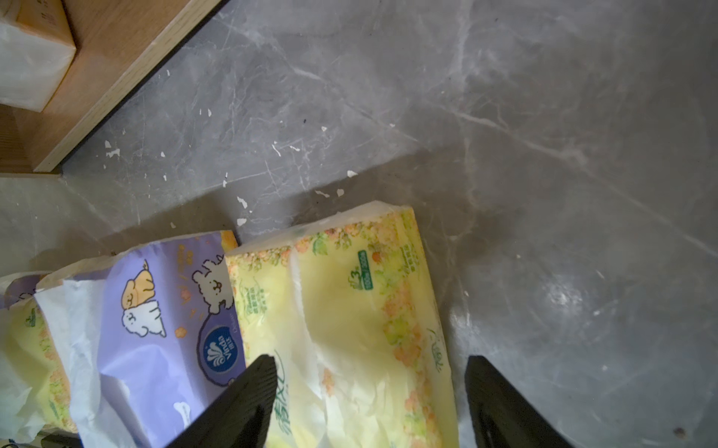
Exercise: find the lateral displacement from the fingertips to the yellow-green pack at [350, 310]. 0.7 centimeters left
How far is it, along the gripper's heading, from the fingertips to the yellow-green pack at [350, 310]? 1.1 centimeters
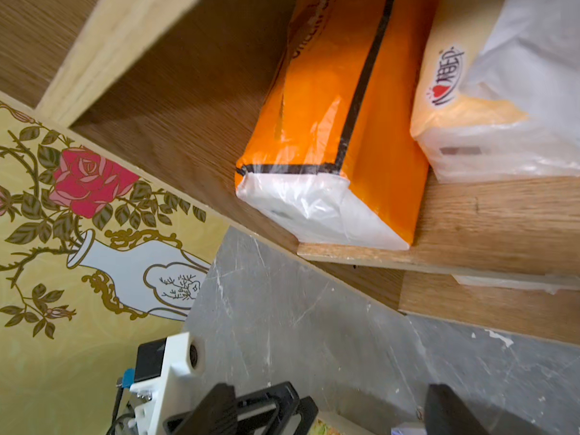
Exercise: find the lateral displacement from the fingertips to the tan pack at [468, 116]. 5.6 centimeters right
How far is it, along the gripper's heading, from the fingertips to the tan pack at [468, 116]? 6.9 centimeters
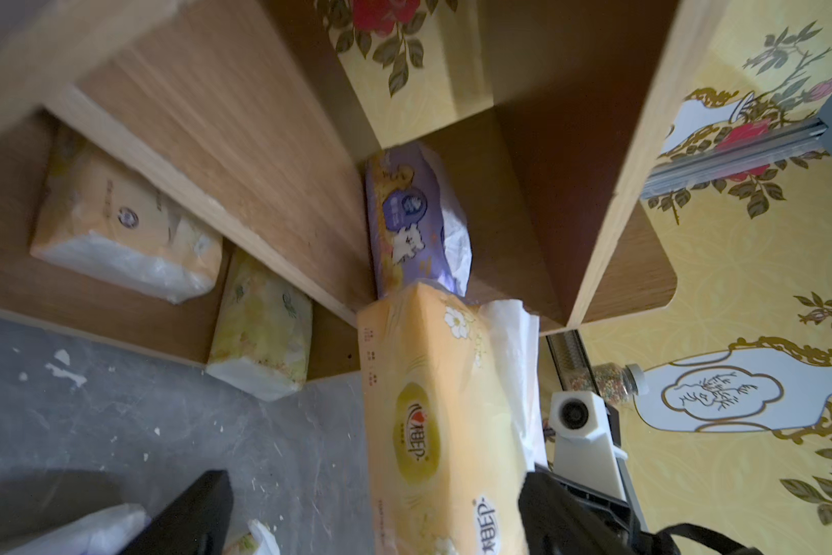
Exercise: find the lateral displacement from the fingertips to the tan pack at [121, 228]. 14.3 centimeters left
How far is it, along the gripper's heading, from the fingertips to the pale yellow-green pack at [259, 328]? 18.4 centimeters
